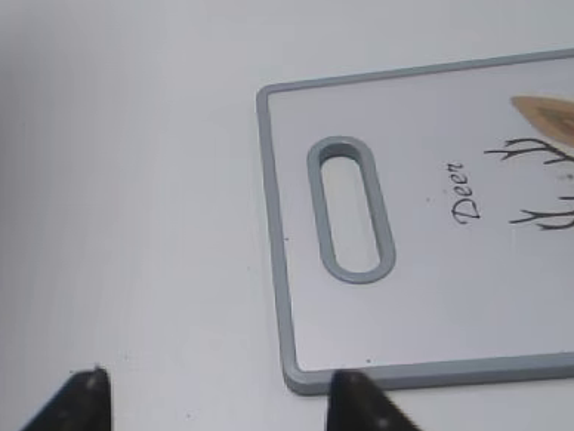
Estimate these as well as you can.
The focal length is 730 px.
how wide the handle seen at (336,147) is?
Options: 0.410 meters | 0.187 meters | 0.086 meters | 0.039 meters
0.039 meters
